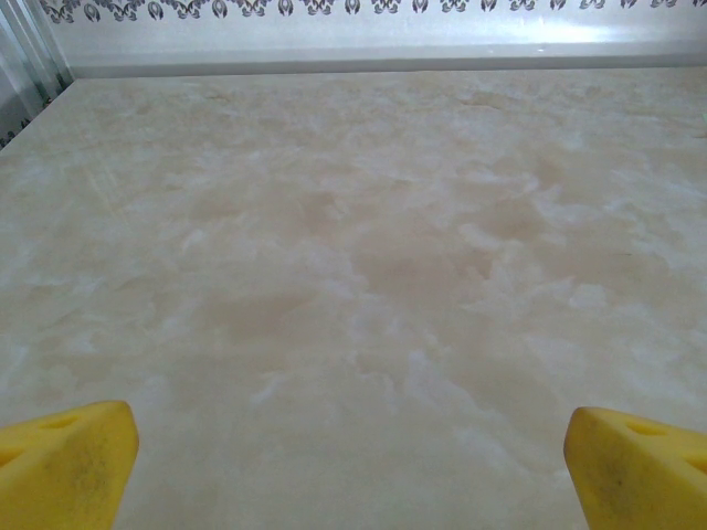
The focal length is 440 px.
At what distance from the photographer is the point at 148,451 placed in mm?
163

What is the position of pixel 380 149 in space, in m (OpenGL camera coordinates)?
(0.024, 0.082, -0.300)

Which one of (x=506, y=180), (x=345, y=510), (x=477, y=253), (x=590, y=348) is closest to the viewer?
(x=345, y=510)

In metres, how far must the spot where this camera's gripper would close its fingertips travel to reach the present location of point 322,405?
0.082

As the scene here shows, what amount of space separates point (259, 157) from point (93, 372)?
0.567 feet

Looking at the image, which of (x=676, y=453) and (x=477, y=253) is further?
(x=477, y=253)

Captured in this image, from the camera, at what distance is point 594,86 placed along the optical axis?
35.2 centimetres

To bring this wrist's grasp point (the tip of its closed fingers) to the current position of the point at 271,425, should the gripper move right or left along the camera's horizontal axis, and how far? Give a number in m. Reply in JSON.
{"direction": "left", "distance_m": 0.030}

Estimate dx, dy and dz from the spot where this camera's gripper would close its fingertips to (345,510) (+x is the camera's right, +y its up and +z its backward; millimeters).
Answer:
(-1, -48, -53)

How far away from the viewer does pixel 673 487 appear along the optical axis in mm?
64

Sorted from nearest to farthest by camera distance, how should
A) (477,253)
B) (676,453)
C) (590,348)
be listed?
(676,453), (590,348), (477,253)

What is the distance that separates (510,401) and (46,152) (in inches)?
13.75

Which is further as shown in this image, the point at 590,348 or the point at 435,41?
the point at 435,41

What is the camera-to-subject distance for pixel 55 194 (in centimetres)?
27.9

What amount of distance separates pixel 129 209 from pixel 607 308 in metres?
0.268

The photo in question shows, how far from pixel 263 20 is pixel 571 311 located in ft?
1.185

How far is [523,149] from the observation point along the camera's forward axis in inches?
11.56

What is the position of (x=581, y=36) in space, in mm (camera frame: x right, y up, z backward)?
(213, 210, -390)

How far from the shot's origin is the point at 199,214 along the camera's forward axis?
0.849 feet

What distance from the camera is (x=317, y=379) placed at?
0.594 feet

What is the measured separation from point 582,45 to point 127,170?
1.325ft

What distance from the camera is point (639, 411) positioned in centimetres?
16.6

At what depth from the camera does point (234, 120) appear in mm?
336

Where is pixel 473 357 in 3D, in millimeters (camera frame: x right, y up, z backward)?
(54, -38, -185)

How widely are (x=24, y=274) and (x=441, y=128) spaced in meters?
0.277

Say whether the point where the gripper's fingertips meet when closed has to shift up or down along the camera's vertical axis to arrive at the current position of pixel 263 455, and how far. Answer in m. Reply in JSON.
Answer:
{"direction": "down", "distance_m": 0.035}

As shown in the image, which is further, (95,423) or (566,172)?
(566,172)
